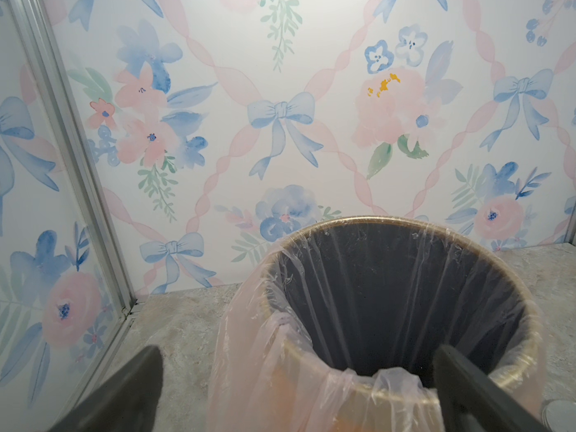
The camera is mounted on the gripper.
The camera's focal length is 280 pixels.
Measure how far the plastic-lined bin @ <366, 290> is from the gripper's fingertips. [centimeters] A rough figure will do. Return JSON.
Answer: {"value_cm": 27}
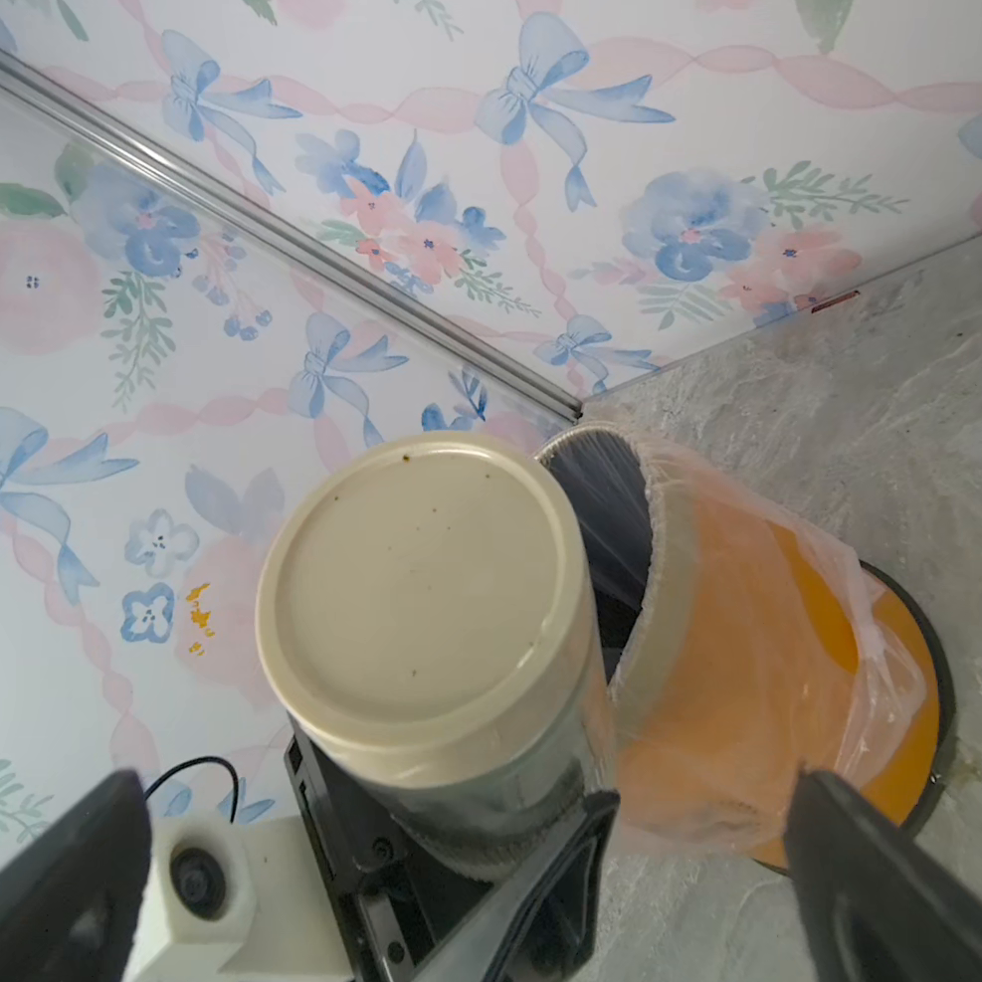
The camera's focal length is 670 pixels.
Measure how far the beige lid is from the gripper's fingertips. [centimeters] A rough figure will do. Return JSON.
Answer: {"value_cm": 6}
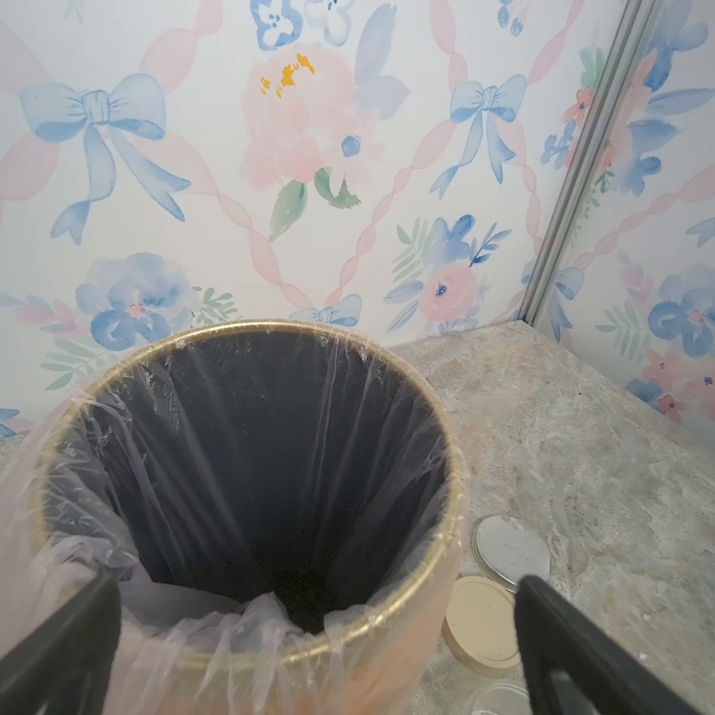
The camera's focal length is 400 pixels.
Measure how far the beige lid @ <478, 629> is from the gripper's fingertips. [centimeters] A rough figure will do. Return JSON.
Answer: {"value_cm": 37}
